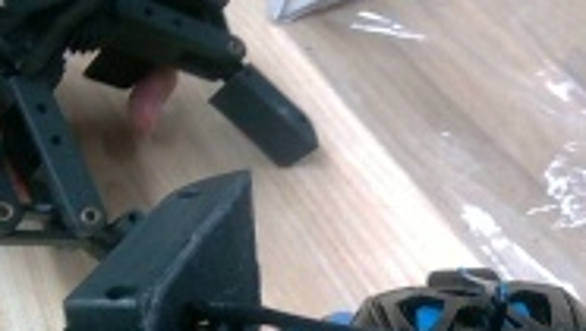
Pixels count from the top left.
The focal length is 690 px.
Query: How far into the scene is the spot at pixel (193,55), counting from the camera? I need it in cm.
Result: Roughly 25.4 cm
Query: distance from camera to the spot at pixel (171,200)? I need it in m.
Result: Roughly 0.100 m
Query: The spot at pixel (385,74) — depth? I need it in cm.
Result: Roughly 32.0 cm
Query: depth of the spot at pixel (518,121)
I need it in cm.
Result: Roughly 29.1 cm
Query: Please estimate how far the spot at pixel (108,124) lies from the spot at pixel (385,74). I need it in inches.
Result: Roughly 4.8 in
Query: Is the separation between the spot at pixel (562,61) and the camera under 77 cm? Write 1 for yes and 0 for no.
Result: 1
